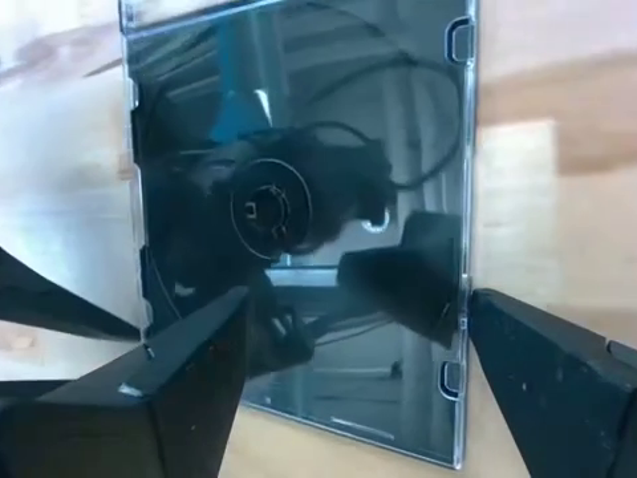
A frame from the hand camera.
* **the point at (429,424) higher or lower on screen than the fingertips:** Lower
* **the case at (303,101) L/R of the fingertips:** Left
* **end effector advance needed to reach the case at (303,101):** 1.4in
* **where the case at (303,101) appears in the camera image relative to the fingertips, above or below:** Above
